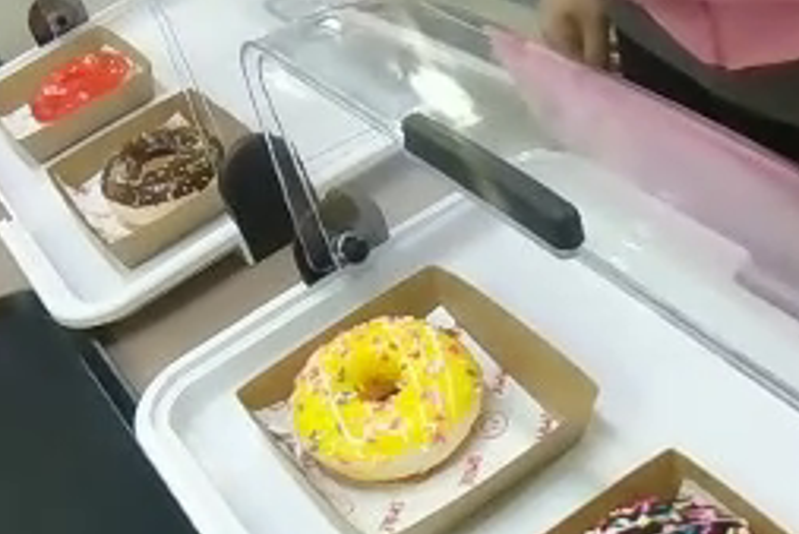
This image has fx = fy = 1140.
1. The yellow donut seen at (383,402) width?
Looks like 93 mm.
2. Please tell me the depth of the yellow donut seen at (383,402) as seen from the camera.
I'd estimate 543 mm.
